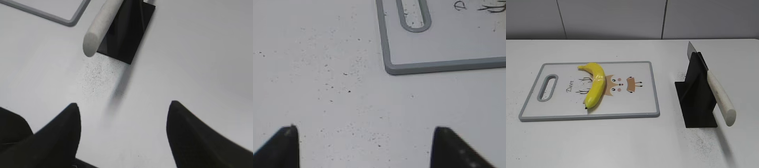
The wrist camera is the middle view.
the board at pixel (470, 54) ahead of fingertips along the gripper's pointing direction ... 0.288 m
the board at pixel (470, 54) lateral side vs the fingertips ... right
